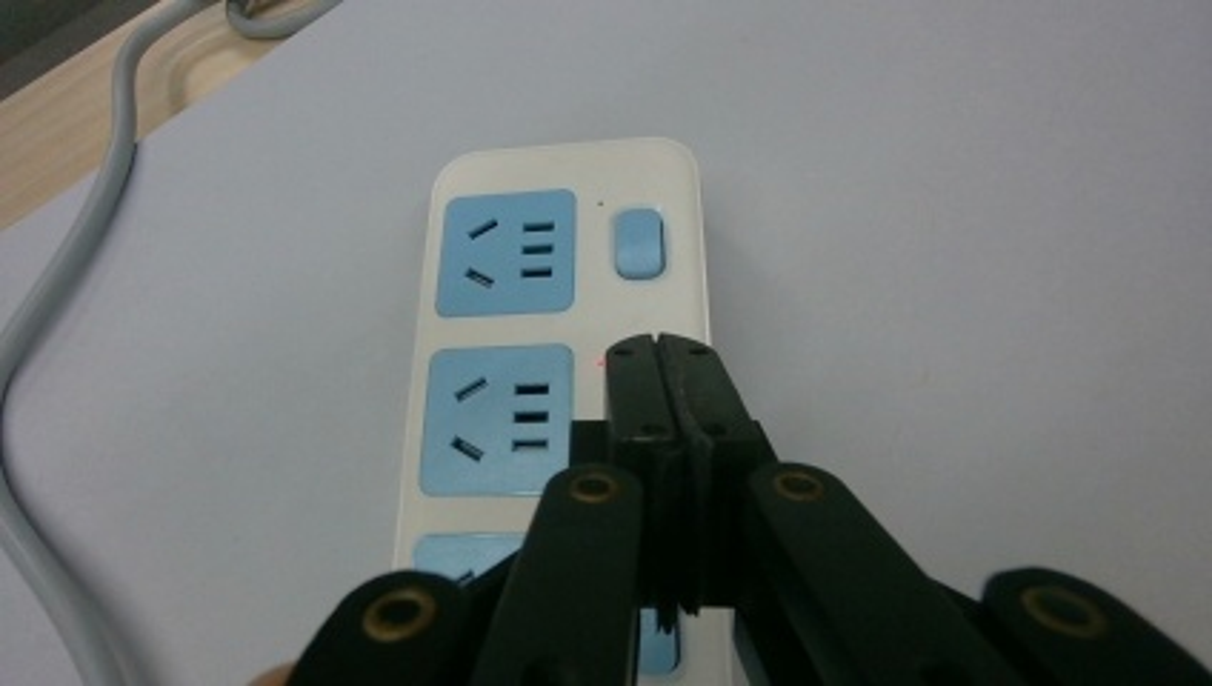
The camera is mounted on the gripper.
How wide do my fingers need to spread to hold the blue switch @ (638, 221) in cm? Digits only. 1.1
